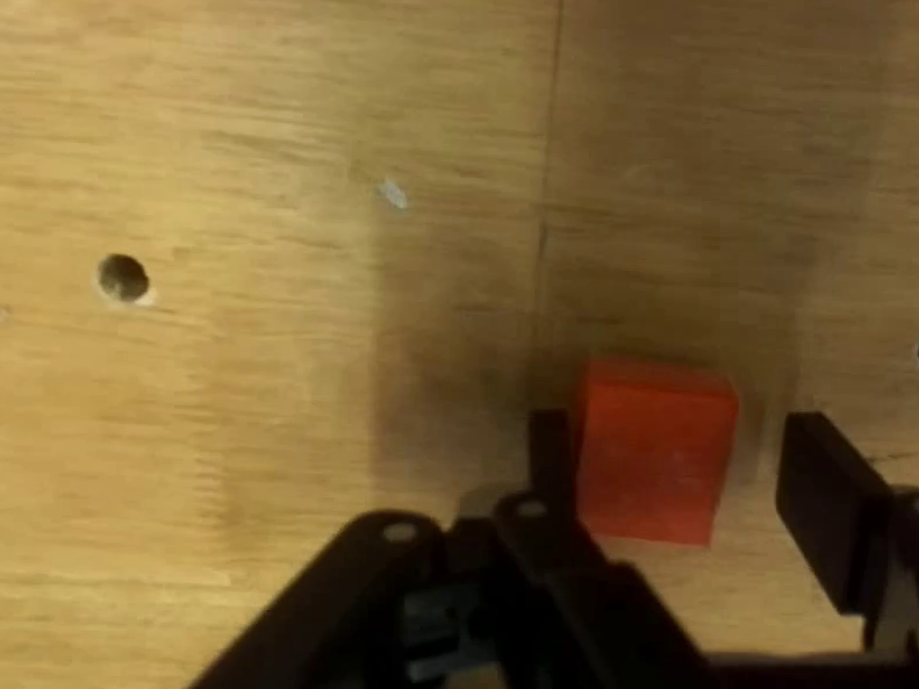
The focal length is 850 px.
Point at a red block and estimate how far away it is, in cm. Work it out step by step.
Pixel: (655, 410)
Endpoints: (580, 442), (727, 463)
Size in the image = √((727 - 580)² + (463 - 442)²) = 148 px
True size ≈ 2.6 cm
Distance from the camera = focal length × true size / size in the image = 850 × 2.6 / 148 = 14.9 cm
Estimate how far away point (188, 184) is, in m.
0.156
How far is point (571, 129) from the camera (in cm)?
15.2
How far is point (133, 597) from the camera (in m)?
0.192
